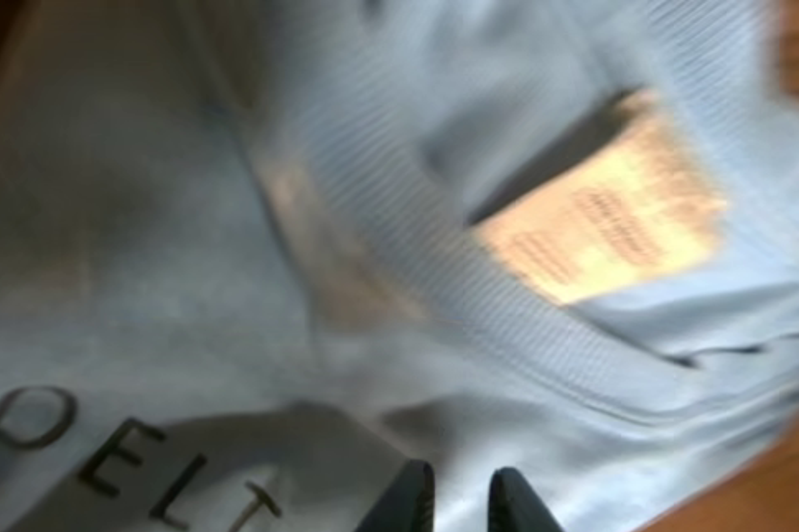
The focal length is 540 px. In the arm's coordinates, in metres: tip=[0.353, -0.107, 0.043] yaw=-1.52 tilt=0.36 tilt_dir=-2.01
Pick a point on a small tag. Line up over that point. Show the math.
Small tag: at (612, 228)
Going straight down, the gripper lands at: (399, 325)
Offset right in the picture ≈ 0.056 m
Offset up in the picture ≈ 0.019 m
Picture right, in the arm's axes = (cos(yaw), sin(yaw)) = (cos(-1.52), sin(-1.52)) = (0.051, -0.999)
Picture up, in the arm's axes = (-sin(yaw), cos(yaw)) = (0.999, 0.051)
Move = offset right · picture right + offset up · picture up = 0.056 · (0.051, -0.999) + 0.019 · (0.999, 0.051) = (0.022, -0.055) m
Target = tip + move = (0.353, -0.107) + (0.022, -0.055) = (0.375, -0.162) m
Length of the move = √(0.022² + (-0.055)²) = 0.059 m
Lined up already (within 0.02 m)? 0.059 ≥ 0.02, so no
